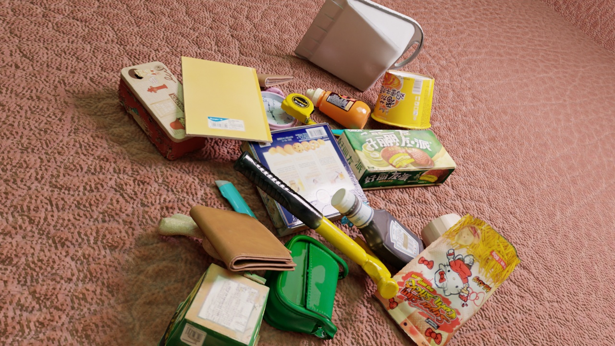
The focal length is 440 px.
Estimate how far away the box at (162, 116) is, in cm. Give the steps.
Endpoints: (137, 65), (180, 157)
Physical span ≈ 17.8 cm
Span in pixels = √((180 − 137)² + (157 − 65)²) = 102 px
Depth = focal length × physical span ÷ span in pixels = 440 × 17.8 ÷ 102 = 76.8 cm
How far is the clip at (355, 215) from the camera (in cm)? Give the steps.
Endpoints: (351, 222), (368, 205)
Physical span ≈ 4.2 cm
Span in pixels = √((368 − 351)² + (222 − 205)²) = 24 px
Depth = focal length × physical span ÷ span in pixels = 440 × 4.2 ÷ 24 = 77.0 cm
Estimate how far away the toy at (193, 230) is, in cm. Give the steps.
Endpoints: (157, 231), (222, 260)
Physical span ≈ 10.3 cm
Span in pixels = √((222 − 157)² + (260 − 231)²) = 71 px
Depth = focal length × physical span ÷ span in pixels = 440 × 10.3 ÷ 71 = 63.8 cm
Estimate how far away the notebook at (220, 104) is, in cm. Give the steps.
Endpoints: (183, 100), (263, 100)
Physical span ≈ 14.1 cm
Span in pixels = 263 − 183 = 80 px
Depth = focal length × physical span ÷ span in pixels = 440 × 14.1 ÷ 80 = 77.5 cm
